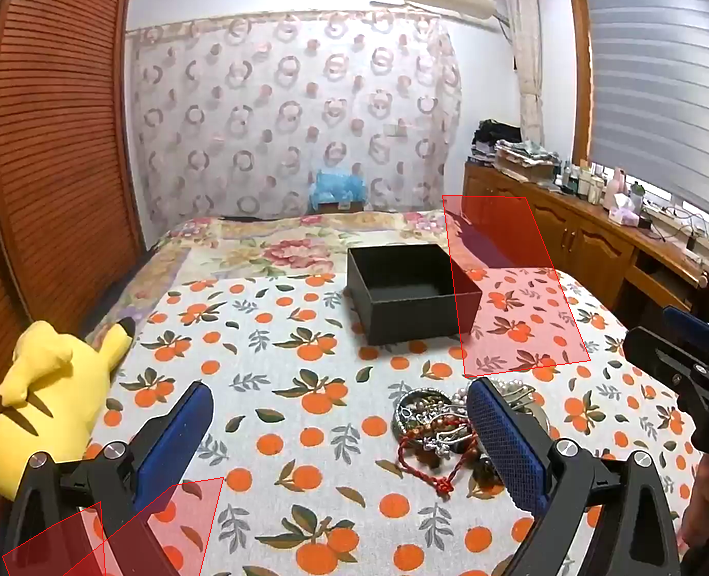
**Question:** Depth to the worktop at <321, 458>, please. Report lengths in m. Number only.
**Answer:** 0.22

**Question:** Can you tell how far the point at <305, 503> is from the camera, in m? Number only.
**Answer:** 0.18

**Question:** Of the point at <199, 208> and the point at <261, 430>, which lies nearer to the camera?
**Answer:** point at <261, 430>

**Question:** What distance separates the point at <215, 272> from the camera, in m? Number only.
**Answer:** 1.05

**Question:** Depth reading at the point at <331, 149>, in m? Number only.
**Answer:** 2.03

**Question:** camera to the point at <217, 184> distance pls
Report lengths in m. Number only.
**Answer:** 1.96

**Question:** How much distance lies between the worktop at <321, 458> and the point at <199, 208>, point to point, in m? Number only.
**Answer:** 2.20

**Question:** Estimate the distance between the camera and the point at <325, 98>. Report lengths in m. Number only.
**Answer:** 1.83

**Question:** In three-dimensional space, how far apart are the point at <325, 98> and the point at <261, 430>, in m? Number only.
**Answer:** 2.12

